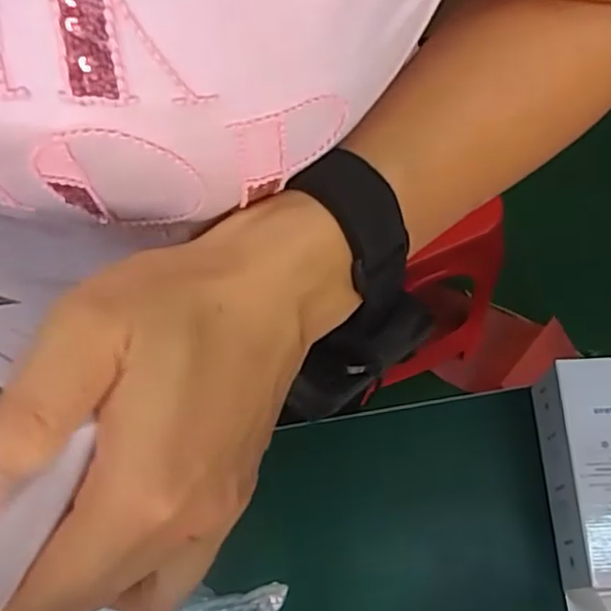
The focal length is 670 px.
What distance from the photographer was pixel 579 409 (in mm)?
473

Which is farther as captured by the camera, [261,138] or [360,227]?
[360,227]

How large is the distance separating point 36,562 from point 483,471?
17.51 inches

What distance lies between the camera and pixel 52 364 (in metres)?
0.167

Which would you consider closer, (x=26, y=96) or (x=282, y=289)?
(x=26, y=96)

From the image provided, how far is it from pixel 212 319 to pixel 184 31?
2.98 inches

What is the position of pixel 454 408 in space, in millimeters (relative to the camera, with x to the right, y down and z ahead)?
(133, 93, 588)

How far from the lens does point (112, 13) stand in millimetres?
162

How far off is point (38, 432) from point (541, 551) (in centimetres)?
45.5

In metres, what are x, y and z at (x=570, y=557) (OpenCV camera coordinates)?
(0.190, 0.181, 0.458)

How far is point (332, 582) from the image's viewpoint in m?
0.615

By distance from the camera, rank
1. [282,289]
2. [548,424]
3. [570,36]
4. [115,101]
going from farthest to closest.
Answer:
[548,424], [570,36], [282,289], [115,101]

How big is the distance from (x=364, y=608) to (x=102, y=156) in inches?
20.68

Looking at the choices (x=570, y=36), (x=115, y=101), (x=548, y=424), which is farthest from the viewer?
(x=548, y=424)

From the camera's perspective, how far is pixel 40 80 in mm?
172

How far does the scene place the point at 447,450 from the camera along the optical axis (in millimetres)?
583

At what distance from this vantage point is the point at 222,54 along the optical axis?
0.167 meters

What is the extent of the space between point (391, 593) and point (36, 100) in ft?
1.748

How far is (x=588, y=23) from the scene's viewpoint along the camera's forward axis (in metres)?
0.279

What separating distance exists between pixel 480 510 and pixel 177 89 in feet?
1.567

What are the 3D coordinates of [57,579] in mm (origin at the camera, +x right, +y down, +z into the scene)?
(-68, 76, 183)

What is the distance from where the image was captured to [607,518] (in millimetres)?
437

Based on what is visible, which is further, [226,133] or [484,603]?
[484,603]
